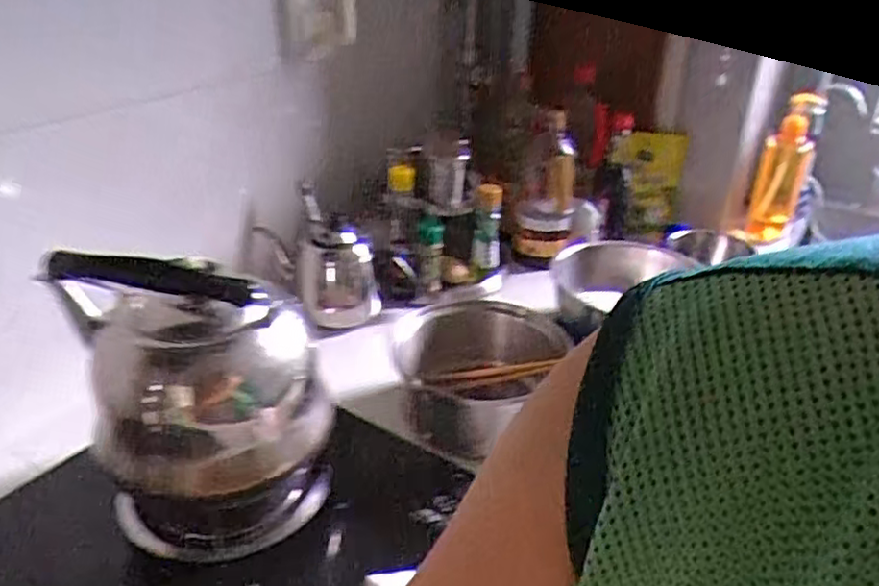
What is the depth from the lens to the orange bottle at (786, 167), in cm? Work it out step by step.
Edges: (806, 91), (762, 243)
Real size parallel to the image plane ≈ 31.6 cm
Size in the image = sqrt((806 - 762)^2 + (243 - 91)^2) = 158 px
Focal length ≈ 690 px
Depth = focal length * real size / size in the image = 690 * 31.6 / 158 = 138.0 cm
